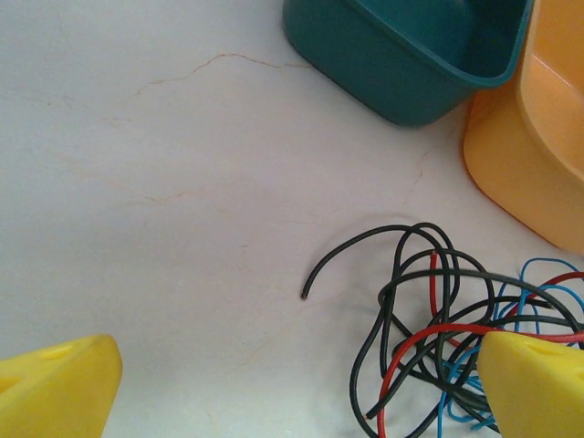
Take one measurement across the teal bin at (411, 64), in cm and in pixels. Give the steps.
True size ≈ 13.5 cm
Edge pixels: (309, 63), (516, 63)
Size in pixels = 516 - 309 = 207 px
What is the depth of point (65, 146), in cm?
17.3
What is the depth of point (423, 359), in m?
0.201
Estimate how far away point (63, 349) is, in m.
0.083
